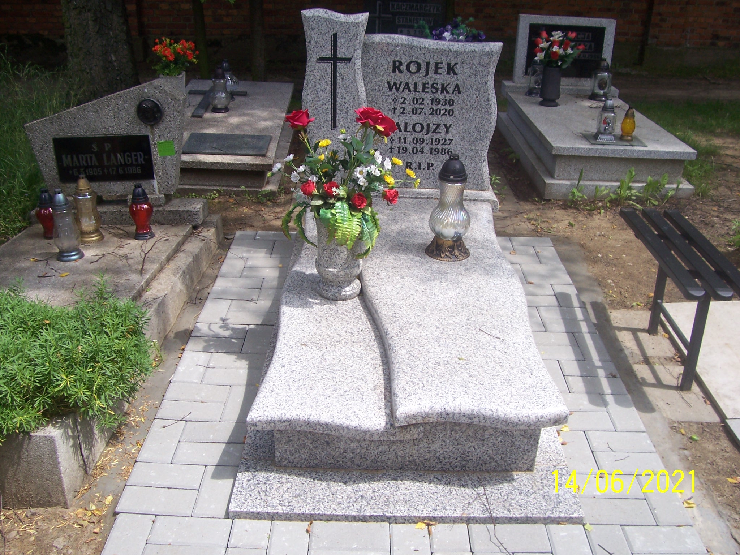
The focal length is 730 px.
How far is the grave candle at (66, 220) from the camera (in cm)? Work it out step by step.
Edges: (58, 188), (71, 261)
Physical span ≈ 29.7 cm
Apparent span = √((71 - 58)² + (261 - 188)²) = 74 px
Distance = focal length × physical span / apparent span = 730 × 29.7 / 74 = 293.0 cm
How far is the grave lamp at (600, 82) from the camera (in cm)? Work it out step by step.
Edges: (605, 58), (596, 100)
Physical span ≈ 30.8 cm
Apparent span = √((605 - 596)² + (100 - 58)²) = 43 px
Distance = focal length × physical span / apparent span = 730 × 30.8 / 43 = 522.9 cm
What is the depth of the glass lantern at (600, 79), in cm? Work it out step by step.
Edges: (605, 58), (596, 100)
Physical span ≈ 30.7 cm
Apparent span = √((605 - 596)² + (100 - 58)²) = 43 px
Distance = focal length × physical span / apparent span = 730 × 30.7 / 43 = 521.2 cm
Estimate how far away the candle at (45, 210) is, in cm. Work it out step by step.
Edges: (43, 187), (45, 238)
Physical span ≈ 21.4 cm
Apparent span = √((45 - 43)² + (238 - 187)²) = 51 px
Distance = focal length × physical span / apparent span = 730 × 21.4 / 51 = 306.3 cm
